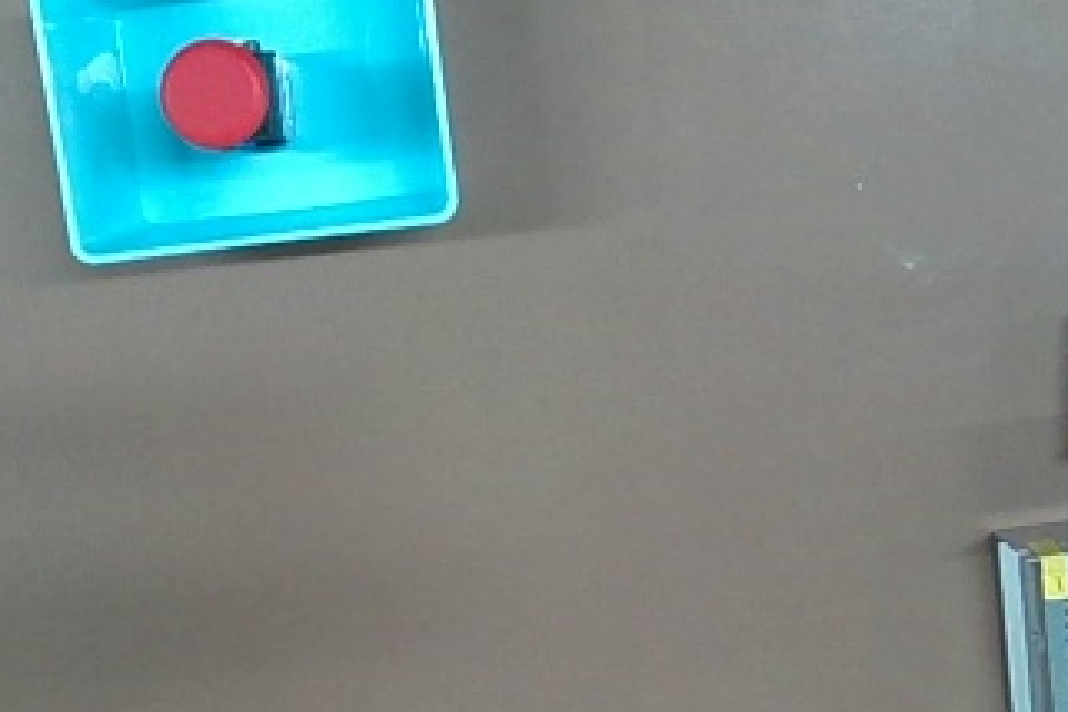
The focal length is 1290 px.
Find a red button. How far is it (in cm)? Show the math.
Location: (217, 81)
Endpoints: (161, 94), (271, 94)
Span in pixels = 271 − 161 = 110 px
True span ≈ 3.9 cm
Depth = focal length × true span ÷ span in pixels = 1290 × 3.9 ÷ 110 = 45.7 cm
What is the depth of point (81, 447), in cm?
55.6
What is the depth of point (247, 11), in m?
0.526
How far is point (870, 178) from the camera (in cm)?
53.3
